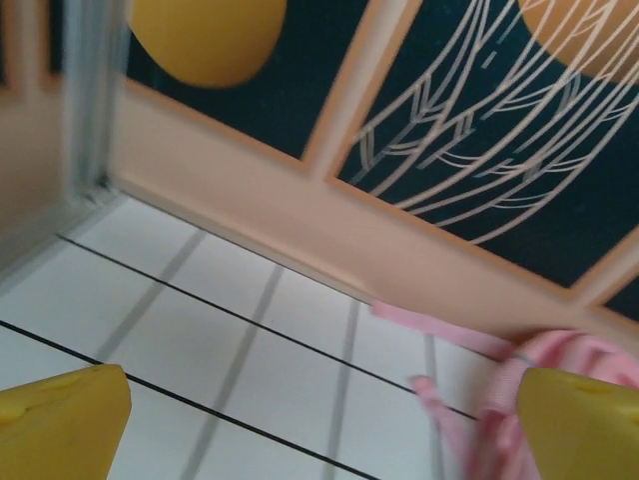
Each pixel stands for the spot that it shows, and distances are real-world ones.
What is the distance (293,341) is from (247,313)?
0.054 m

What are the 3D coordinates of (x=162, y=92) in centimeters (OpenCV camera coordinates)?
(-17.1, -16.4, 43.1)

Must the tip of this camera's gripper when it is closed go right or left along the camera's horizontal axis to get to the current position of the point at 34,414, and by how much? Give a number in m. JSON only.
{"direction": "left", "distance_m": 0.050}

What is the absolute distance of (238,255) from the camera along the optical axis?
45.6 centimetres

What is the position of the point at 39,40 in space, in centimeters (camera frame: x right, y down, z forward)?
(-24.2, -17.5, 34.0)

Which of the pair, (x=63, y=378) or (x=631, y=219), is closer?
(x=63, y=378)

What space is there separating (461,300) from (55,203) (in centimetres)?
47.7

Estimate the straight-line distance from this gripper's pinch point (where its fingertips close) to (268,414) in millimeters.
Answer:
257

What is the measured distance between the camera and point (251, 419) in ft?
1.033

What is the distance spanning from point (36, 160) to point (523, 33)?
465 millimetres

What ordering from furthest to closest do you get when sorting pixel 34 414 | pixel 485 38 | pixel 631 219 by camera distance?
1. pixel 631 219
2. pixel 485 38
3. pixel 34 414

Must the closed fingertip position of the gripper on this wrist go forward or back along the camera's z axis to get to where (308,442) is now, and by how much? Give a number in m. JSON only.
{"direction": "forward", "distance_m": 0.225}

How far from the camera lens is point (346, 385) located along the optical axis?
37.6cm

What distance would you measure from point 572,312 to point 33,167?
615mm

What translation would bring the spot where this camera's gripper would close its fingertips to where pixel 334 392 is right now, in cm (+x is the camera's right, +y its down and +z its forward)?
(1.5, 10.5, 27.2)

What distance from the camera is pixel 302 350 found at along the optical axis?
387mm

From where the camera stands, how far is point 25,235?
14.32 inches

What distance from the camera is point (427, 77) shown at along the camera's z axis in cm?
37.6

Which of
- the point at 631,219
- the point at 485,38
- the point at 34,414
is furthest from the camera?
the point at 631,219

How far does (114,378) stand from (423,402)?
1.203 feet

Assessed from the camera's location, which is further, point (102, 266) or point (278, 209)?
point (278, 209)

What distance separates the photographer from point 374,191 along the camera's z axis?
1.466 ft

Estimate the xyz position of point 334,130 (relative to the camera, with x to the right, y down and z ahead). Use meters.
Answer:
(0.018, -0.118, 0.419)

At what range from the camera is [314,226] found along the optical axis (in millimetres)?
481

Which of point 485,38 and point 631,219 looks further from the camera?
point 631,219

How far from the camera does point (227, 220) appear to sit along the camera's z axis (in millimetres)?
491

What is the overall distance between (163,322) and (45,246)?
0.134 metres
